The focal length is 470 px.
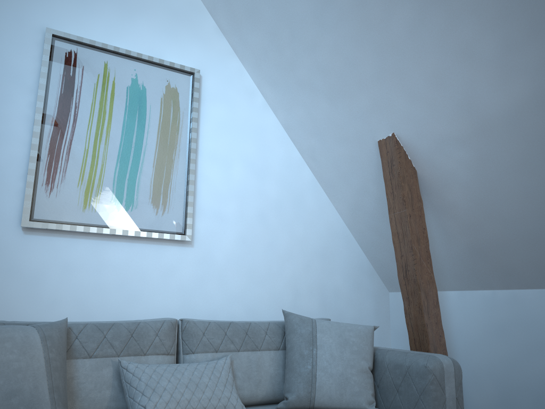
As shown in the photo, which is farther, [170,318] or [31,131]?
[31,131]

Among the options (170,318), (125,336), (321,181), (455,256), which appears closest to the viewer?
(125,336)

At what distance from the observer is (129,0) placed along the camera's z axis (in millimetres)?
3113

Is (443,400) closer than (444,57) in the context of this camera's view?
Yes

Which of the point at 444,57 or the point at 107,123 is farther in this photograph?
the point at 107,123

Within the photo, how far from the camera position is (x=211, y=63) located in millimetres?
3351

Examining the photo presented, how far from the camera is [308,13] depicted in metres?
2.81

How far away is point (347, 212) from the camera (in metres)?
3.62

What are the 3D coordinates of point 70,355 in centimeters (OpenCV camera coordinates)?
(-84, 63, 197)

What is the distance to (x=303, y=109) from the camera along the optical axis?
3.31 meters

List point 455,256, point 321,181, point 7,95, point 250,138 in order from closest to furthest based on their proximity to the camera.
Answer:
point 7,95, point 455,256, point 250,138, point 321,181

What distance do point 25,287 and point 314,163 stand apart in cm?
208

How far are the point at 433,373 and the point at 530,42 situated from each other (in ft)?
5.05

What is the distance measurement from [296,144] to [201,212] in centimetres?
94

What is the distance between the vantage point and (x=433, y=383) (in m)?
2.16

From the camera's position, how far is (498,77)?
88.7 inches

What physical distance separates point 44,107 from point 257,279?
5.56 ft

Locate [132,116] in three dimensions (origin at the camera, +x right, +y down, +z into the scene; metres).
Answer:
(-0.87, -0.55, 2.95)

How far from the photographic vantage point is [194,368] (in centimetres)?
210

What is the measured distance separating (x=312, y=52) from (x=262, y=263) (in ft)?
4.71

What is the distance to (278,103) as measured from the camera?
3453 millimetres

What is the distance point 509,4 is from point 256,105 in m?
1.84

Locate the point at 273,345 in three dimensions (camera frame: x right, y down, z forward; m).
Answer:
(0.00, 0.74, 2.47)
